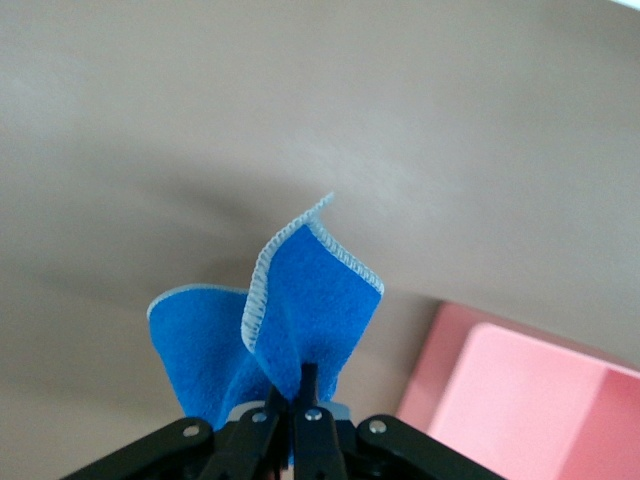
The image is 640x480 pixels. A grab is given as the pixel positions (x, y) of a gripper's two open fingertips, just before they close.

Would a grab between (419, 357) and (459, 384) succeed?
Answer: Yes

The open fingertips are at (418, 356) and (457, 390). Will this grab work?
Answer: Yes

